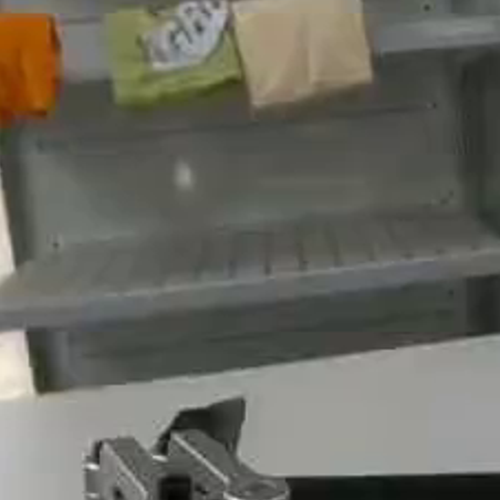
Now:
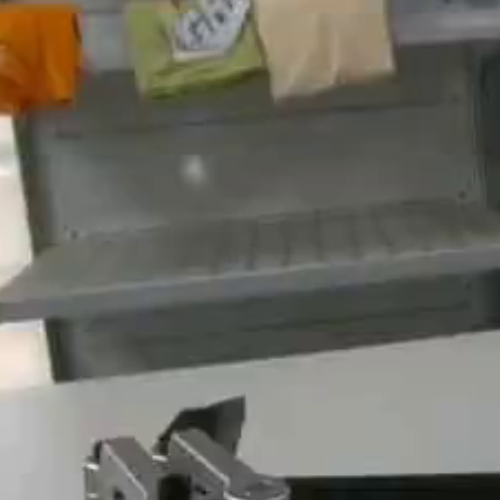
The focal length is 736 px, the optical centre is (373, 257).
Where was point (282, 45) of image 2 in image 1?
[260, 54]
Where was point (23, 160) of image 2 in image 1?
[3, 170]
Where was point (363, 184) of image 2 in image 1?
[346, 192]
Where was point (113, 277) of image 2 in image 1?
[94, 288]
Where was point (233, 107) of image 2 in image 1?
[213, 116]
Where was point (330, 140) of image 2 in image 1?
[312, 148]
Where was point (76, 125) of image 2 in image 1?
[56, 134]
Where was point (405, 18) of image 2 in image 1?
[385, 27]
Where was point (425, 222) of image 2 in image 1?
[407, 229]
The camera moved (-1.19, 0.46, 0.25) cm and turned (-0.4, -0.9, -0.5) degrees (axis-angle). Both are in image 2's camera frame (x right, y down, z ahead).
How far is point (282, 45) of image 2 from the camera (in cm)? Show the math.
Same point in image 1: (260, 54)
Lens distortion: small
Corrected for the turn = (260, 54) rotated by (0.4, 0.9, 0.5) degrees = (273, 48)
Shift in x = 273 - 282 = -9 px, too small to triangulate
Depth by eye ≈ 107.6 cm
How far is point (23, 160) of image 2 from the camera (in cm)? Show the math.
Same point in image 1: (3, 170)
Lens distortion: small
Corrected for the turn = (3, 170) rotated by (0.4, 0.9, 0.5) degrees = (18, 162)
Shift in x = 18 - 23 = -5 px, too small to triangulate
Depth by eye ≈ 144.3 cm
